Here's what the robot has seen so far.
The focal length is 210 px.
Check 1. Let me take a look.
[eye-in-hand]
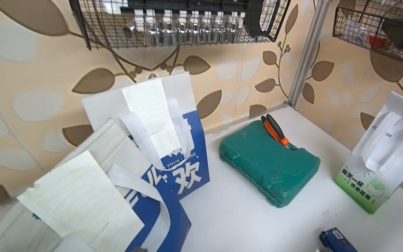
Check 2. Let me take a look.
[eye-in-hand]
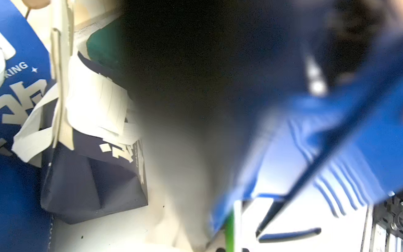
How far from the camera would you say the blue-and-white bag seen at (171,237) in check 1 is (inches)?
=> About 13.7 in from the camera.
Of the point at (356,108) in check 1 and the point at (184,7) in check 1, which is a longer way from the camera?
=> The point at (356,108) in check 1 is further.
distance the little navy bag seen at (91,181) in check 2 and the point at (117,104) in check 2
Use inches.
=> Somewhere around 3.2 in.
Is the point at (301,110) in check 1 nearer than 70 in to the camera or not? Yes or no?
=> yes
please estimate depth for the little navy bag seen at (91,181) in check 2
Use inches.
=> I'd estimate 9.0 in.
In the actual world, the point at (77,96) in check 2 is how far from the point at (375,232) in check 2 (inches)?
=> That's roughly 19.7 in.
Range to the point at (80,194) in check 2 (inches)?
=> About 9.3 in.
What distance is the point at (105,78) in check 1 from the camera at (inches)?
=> 20.0 in.
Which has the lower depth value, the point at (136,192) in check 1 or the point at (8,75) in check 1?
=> The point at (136,192) in check 1, I think.
